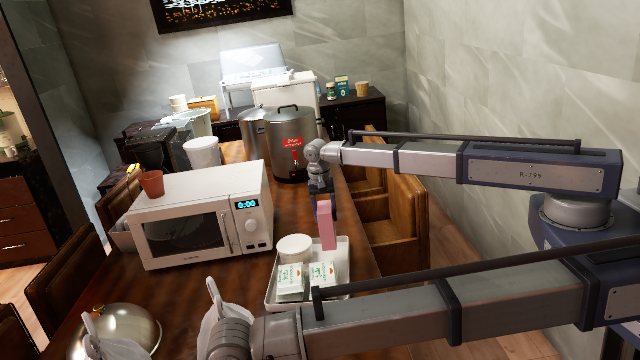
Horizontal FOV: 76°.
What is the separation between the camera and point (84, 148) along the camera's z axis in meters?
3.299

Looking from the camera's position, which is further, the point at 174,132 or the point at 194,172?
the point at 174,132

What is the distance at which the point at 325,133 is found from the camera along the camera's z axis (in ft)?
9.244

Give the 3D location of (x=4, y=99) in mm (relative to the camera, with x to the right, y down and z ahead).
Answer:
(-2561, -653, 3344)

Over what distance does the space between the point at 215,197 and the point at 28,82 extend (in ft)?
6.995

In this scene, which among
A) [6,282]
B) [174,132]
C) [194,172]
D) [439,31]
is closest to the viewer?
[194,172]

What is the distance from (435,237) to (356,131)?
6.235 feet

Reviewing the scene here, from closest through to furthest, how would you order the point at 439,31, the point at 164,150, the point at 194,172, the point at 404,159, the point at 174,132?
the point at 404,159 < the point at 194,172 < the point at 164,150 < the point at 174,132 < the point at 439,31

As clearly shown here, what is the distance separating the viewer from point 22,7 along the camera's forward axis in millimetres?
2795

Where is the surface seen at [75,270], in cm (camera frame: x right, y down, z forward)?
(-96.5, 35.7, 162.6)

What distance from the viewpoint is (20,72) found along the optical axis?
2.707 metres

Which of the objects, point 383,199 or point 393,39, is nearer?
point 383,199

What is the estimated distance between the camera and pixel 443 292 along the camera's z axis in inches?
22.21

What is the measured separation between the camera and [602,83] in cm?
134.3

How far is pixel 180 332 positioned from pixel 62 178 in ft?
7.733

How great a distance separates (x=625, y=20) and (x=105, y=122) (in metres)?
3.545

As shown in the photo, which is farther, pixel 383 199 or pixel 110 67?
pixel 110 67

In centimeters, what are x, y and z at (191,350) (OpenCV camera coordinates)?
(-36.1, 47.9, 115.8)

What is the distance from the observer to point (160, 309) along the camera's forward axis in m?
1.341

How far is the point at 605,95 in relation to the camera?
4.391 feet

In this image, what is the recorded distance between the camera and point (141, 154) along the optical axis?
1787 mm

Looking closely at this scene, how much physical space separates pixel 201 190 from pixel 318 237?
480mm

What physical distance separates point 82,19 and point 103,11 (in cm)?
17.6
